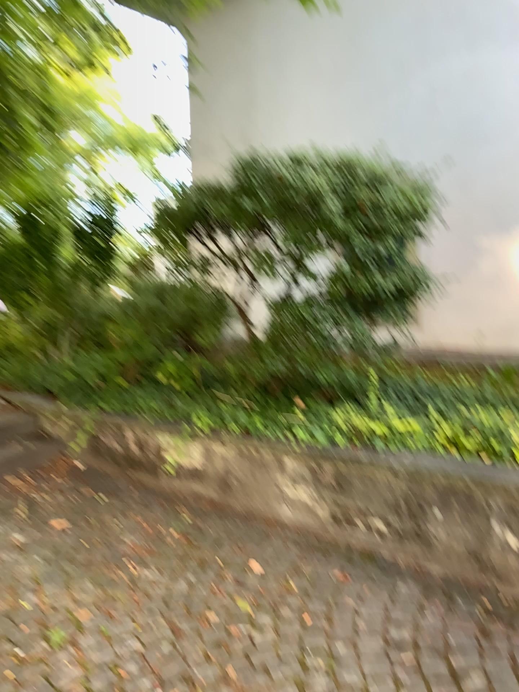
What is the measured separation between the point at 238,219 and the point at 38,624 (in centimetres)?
220

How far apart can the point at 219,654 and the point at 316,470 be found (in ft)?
3.44

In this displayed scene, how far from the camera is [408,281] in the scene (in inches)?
113

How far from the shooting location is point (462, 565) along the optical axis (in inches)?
92.4

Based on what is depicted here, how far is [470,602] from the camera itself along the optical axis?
2.22 m

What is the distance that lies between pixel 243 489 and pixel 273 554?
1.76 ft

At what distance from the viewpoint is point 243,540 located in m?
2.86

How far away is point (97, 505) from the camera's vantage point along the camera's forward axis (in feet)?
11.0

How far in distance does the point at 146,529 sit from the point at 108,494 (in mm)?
600

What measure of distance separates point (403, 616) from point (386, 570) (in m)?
0.32

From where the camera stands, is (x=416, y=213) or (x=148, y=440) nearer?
(x=416, y=213)

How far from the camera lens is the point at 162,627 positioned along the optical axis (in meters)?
2.16

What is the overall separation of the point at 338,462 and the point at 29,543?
1592 millimetres

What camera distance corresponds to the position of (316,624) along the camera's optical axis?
84.6 inches

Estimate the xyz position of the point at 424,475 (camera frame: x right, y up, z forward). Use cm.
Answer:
(70, -58, 243)

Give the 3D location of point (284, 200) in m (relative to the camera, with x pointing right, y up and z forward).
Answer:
(0.13, 0.72, 3.00)

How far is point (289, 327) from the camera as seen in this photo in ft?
10.5

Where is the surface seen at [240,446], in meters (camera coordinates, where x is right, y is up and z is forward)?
(-0.10, -0.61, 3.24)

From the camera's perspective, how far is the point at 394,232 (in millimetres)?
2818
